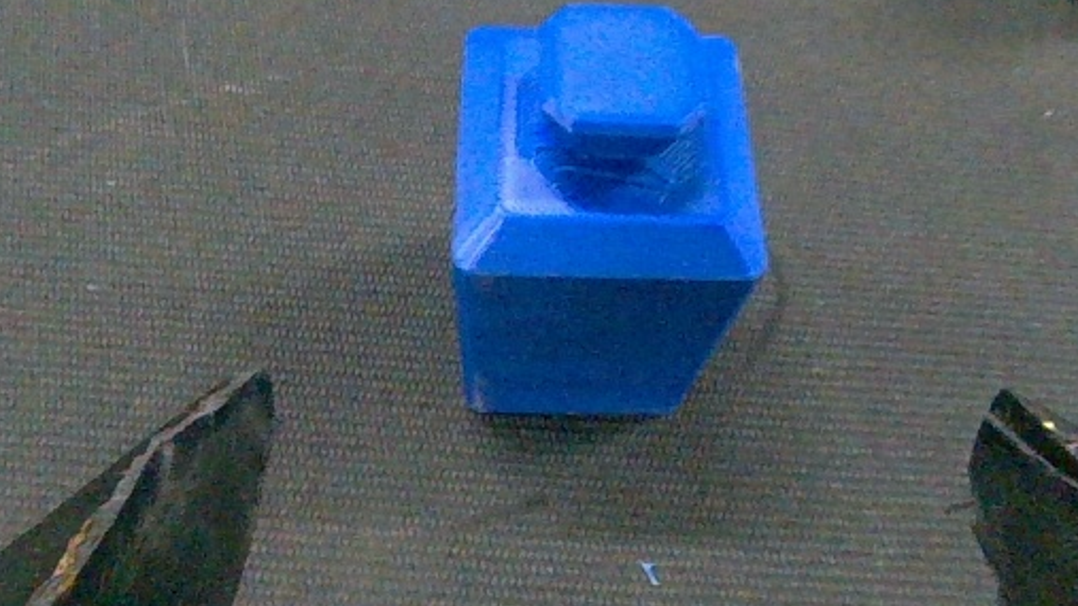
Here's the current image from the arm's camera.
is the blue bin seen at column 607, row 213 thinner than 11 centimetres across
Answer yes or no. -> Yes
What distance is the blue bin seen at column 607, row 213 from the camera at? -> Approx. 4.8 inches
